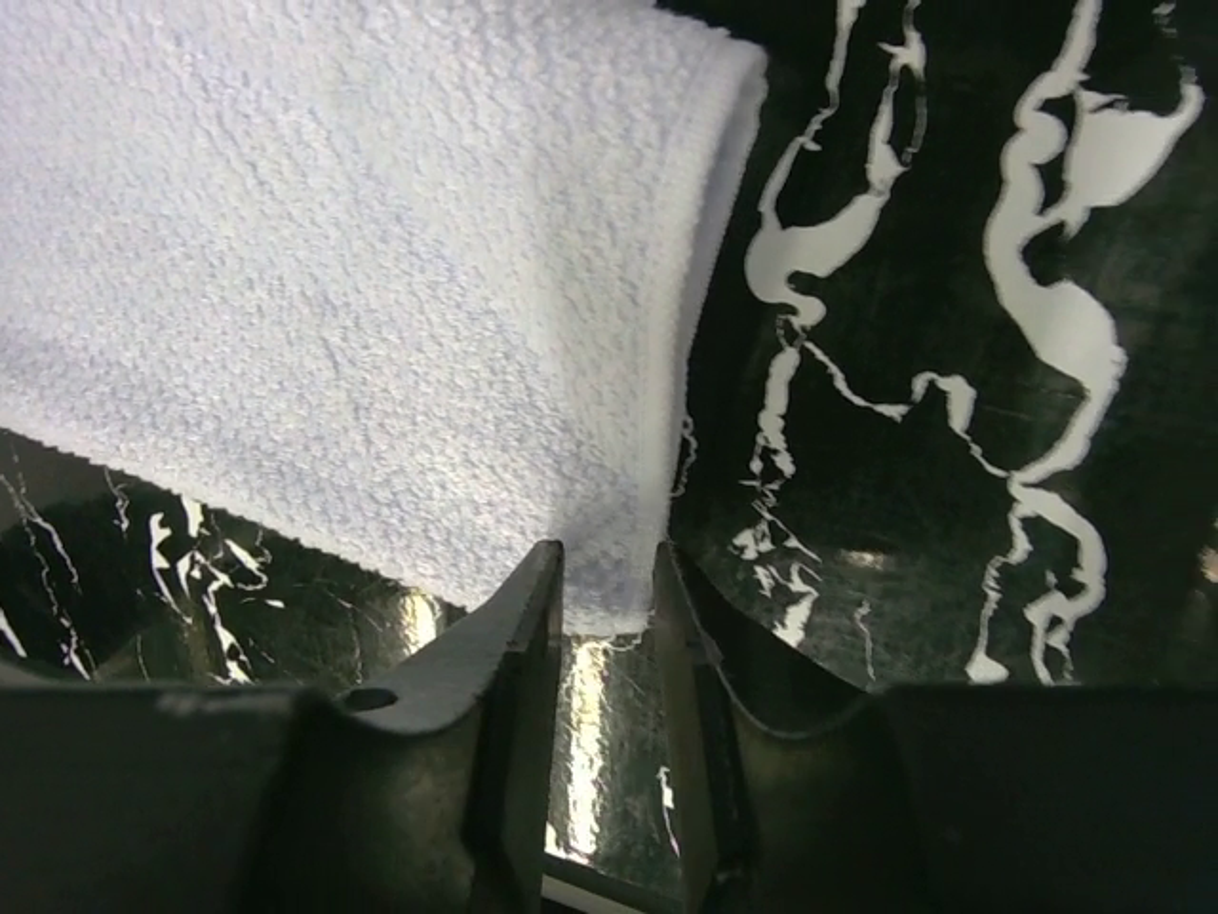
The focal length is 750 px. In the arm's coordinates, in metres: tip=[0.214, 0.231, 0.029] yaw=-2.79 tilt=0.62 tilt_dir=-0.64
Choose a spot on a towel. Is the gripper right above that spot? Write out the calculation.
Towel: at (356, 265)
Spot straight below the gripper: (613, 556)
Gap right in the image ≈ -0.053 m
Gap up in the image ≈ 0.057 m
Image right, in the arm's axes = (cos(yaw), sin(yaw)) = (cos(-2.79), sin(-2.79)) = (-0.939, -0.344)
Image up, in the arm's axes = (-sin(yaw), cos(yaw)) = (0.344, -0.939)
Move = gap right · image right + gap up · image up = -0.053 · (-0.939, -0.344) + 0.057 · (0.344, -0.939) = (0.069, -0.035) m
Goal = tip + move = (0.214, 0.231) + (0.069, -0.035) = (0.283, 0.196) m
Distance to move = √(0.069² + (-0.035)²) = 0.077 m
Lined up (within 0.02 m)? 0.077 ≥ 0.02, so no
